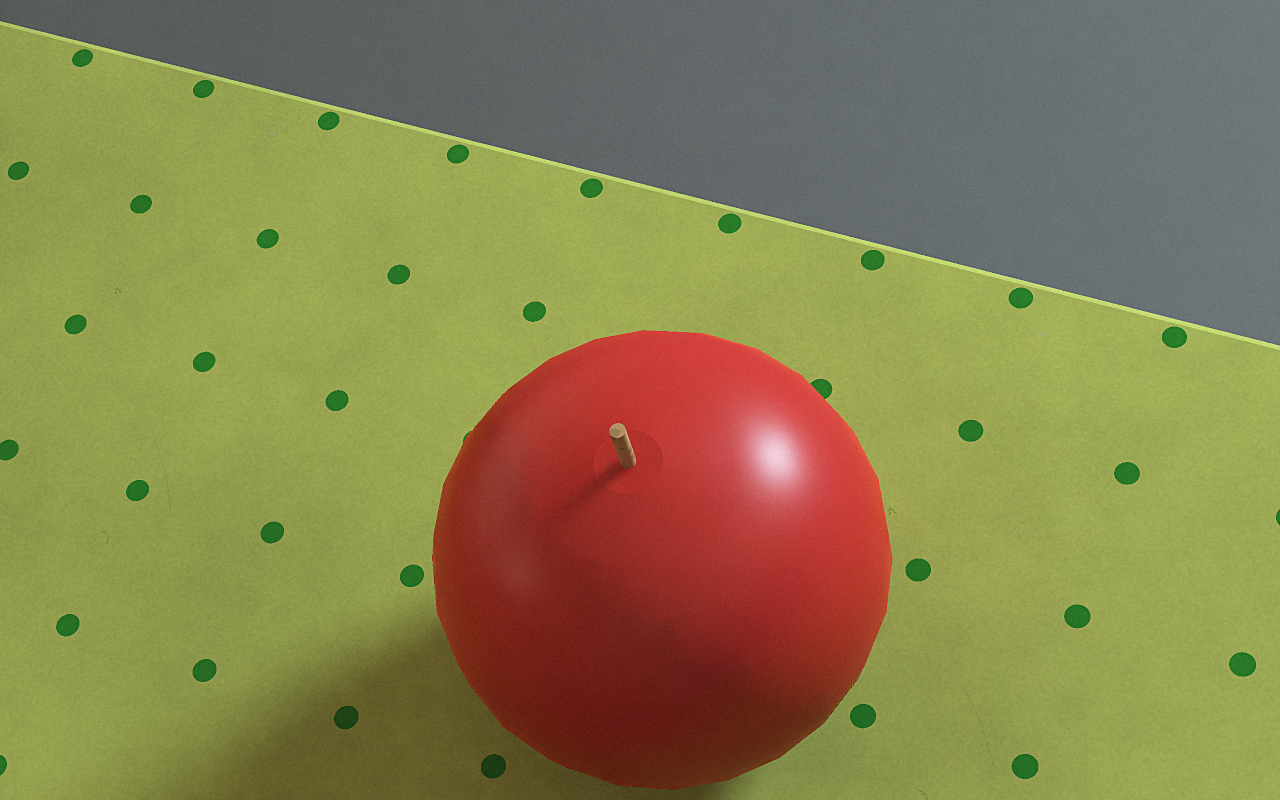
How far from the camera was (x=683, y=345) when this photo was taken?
430 mm

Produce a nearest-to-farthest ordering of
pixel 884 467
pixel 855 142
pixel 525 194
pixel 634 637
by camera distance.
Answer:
pixel 634 637 < pixel 884 467 < pixel 525 194 < pixel 855 142

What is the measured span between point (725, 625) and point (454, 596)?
0.046m

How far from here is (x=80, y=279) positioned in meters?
0.530

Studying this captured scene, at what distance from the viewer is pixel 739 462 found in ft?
1.354

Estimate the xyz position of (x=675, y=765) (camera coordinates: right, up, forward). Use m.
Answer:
(0.006, -0.057, 0.422)

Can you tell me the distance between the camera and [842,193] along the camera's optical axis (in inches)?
54.12

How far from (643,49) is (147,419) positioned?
950 mm

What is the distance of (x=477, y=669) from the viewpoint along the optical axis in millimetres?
427

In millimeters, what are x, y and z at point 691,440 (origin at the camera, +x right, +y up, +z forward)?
(8, -6, 414)

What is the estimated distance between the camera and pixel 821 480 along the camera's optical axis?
0.418 metres

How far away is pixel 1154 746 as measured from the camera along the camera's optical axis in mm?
450

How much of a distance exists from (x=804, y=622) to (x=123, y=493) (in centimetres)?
15.4

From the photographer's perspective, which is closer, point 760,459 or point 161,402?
point 760,459

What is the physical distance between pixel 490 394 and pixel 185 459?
0.059 m

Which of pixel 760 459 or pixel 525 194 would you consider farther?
pixel 525 194

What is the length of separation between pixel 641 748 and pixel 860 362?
0.105 m

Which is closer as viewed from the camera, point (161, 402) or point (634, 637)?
point (634, 637)

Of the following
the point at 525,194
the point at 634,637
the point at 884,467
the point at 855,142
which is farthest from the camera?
the point at 855,142

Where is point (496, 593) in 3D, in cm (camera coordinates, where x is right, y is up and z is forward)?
(-2.2, -3.0, 41.6)

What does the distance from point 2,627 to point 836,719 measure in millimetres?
155

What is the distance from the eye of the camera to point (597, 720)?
41.5cm

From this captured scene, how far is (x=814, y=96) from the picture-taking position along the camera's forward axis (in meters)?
1.406
